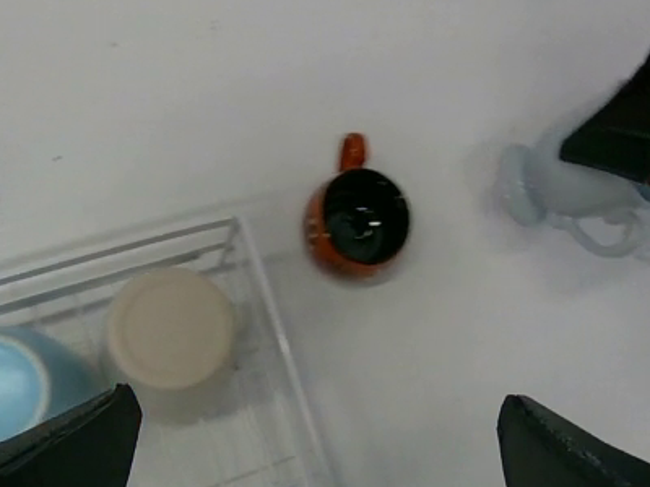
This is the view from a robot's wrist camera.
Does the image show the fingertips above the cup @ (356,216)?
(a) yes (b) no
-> (b)
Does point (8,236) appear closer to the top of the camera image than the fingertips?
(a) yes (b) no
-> (a)
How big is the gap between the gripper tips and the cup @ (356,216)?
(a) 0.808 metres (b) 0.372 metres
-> (b)
